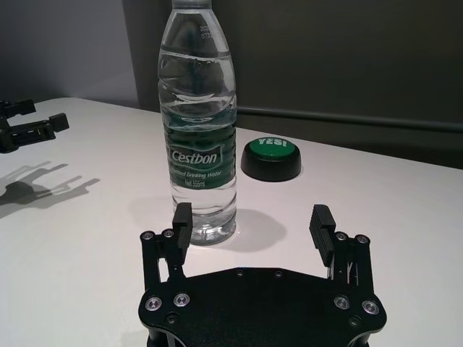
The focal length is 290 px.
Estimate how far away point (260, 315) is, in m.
0.099
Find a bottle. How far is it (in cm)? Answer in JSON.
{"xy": [195, 68], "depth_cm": 20.6}
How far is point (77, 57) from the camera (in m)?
0.695
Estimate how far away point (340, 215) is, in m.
0.327
